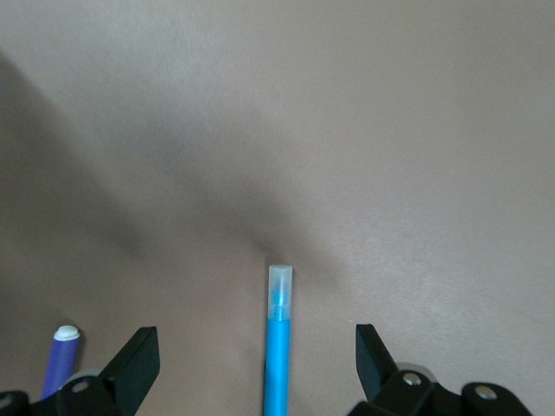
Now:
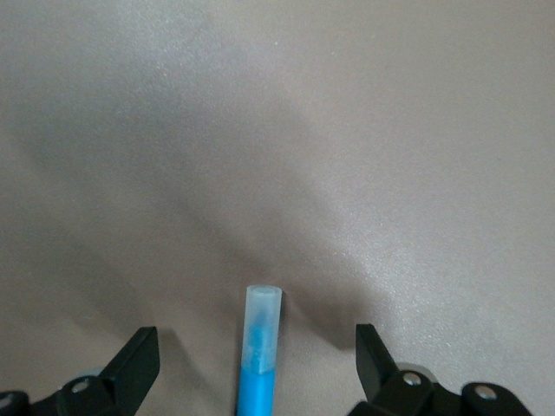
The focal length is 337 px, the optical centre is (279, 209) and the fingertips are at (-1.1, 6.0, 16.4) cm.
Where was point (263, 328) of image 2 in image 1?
[281, 291]
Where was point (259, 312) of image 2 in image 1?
[278, 281]
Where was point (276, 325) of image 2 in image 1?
[289, 289]
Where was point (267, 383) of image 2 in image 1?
[285, 327]
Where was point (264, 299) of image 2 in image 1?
[281, 272]
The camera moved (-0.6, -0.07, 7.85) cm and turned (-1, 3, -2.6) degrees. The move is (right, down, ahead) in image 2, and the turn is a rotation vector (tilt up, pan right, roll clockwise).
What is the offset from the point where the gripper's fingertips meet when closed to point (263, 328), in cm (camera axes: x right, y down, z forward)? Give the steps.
Same point in image 1: (281, 291)
Lens distortion: small
Without the rotation = (281, 291) rotated by (1, -3, 2.6) degrees = (260, 285)
Parallax in y = 285 - 328 = -43 px
Pixels from centre = 285 - 209 = 76 px
Depth = (focal length * move down - pixels from centre * move ahead) / parallax = (337 * (-0.07) - 76 * 7.85) / (-43) = (-23.59 - 596.6) / (-43) = -620.19 / (-43) = 14.4 cm
Right of the camera = (x - centre x) * depth / focal length = (263 - 279) * 14.4 / 337 = -0.7 cm
Down from the camera = (y - centre y) * depth / focal length = (328 - 209) * 14.4 / 337 = 5.1 cm
Offset = (right, down, depth) - fingertips = (-0.7, 5.1, 14.4) - (-1.1, 6.0, 16.4) = (0.4, -0.9, -2.0) cm
Between the fingers? maybe
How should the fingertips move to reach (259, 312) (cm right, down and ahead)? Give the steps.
Same point in image 1: (278, 281)
Lens distortion: small
Without the rotation = (278, 281) rotated by (1, -3, 2.6) degrees = (257, 274)
Parallax in y = 274 - 312 = -38 px
Pixels from centre = 274 - 209 = 65 px
Depth = (focal length * move down - pixels from centre * move ahead) / parallax = (337 * (-0.07) - 65 * 7.85) / (-38) = (-23.59 - 510.25) / (-38) = -533.84 / (-38) = 14.0 cm
Right of the camera = (x - centre x) * depth / focal length = (259 - 279) * 14.0 / 337 = -0.8 cm
Down from the camera = (y - centre y) * depth / focal length = (312 - 209) * 14.0 / 337 = 4.3 cm
Offset = (right, down, depth) - fingertips = (-0.8, 4.3, 14.0) - (-1.1, 6.0, 16.4) = (0.3, -1.7, -2.4) cm
Between the fingers? no
